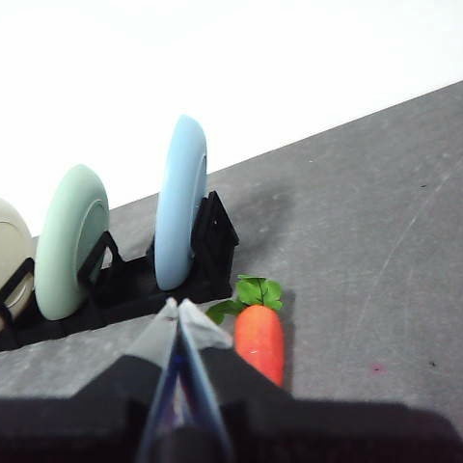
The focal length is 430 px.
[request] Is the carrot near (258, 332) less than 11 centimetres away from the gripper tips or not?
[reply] No
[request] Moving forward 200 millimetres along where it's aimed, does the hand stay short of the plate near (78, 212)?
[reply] Yes
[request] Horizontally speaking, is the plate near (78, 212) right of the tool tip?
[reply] No
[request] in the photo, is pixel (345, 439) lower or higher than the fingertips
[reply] Lower
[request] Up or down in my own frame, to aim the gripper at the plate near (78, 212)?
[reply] Down
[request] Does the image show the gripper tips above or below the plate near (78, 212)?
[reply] Below
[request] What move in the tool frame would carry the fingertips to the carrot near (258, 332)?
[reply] 6.6 centimetres right / 13.7 centimetres down / 18.9 centimetres forward
